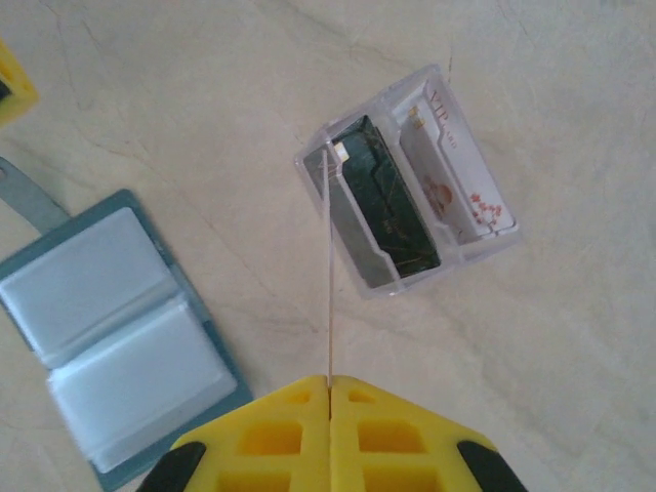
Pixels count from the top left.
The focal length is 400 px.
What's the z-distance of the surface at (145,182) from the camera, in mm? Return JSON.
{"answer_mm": 258}
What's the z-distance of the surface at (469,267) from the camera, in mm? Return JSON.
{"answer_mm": 271}
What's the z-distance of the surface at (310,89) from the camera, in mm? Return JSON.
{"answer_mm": 265}
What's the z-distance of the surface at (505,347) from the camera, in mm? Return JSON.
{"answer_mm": 271}
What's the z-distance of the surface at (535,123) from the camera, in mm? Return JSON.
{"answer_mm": 274}
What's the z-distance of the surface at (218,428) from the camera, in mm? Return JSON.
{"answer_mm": 67}
